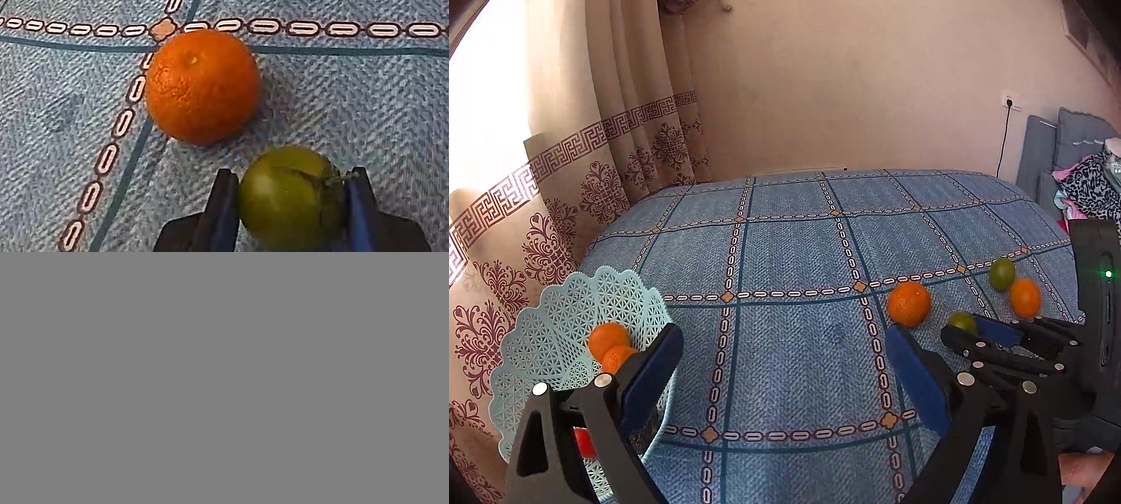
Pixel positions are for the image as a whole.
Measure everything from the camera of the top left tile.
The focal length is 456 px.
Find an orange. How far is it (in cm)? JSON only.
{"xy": [203, 86], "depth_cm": 13.7}
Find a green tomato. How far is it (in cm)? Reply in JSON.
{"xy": [290, 207], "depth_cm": 10.8}
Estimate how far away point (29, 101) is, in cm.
18.0
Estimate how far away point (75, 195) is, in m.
0.148
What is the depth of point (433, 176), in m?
0.133
